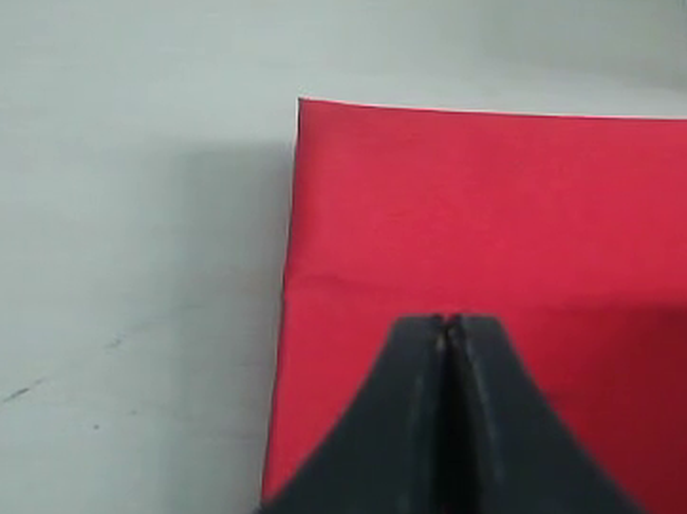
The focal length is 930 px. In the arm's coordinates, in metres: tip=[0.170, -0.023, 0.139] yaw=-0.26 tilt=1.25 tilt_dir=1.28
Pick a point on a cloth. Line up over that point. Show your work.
Cloth: pixel (600, 215)
Where the gripper would land: below the picture
Offset right in the picture: about 0.077 m
Offset up in the picture: about 0.205 m
Picture right, in the arm's axes = (cos(yaw), sin(yaw)) = (cos(-0.26), sin(-0.26)) = (0.966, -0.257)
Picture up, in the arm's axes = (-sin(yaw), cos(yaw)) = (0.257, 0.966)
Move = offset right * picture right + offset up * picture up = 0.077 * (0.966, -0.257) + 0.205 * (0.257, 0.966) = (0.127, 0.178) m
New position = tip + move = (0.170, -0.023) + (0.127, 0.178) = (0.297, 0.155) m
Distance to move = sqrt(0.127^2 + 0.178^2) = 0.219 m
Already lined up (within 0.02 m)? 0.219 >= 0.02, so no
